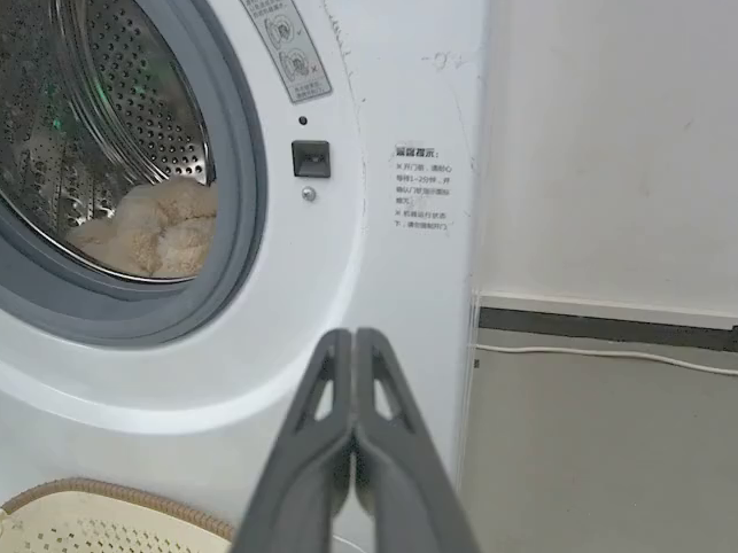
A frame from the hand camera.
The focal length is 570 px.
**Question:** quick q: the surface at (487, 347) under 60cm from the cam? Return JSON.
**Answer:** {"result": false}

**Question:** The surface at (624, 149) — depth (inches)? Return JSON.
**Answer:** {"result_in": 31}

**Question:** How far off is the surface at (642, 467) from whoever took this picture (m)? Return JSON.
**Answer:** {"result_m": 0.72}

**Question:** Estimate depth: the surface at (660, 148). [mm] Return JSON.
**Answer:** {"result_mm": 785}

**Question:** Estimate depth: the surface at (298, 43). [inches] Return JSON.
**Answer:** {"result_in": 12}

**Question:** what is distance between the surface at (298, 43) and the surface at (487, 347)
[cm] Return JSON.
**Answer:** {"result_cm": 72}

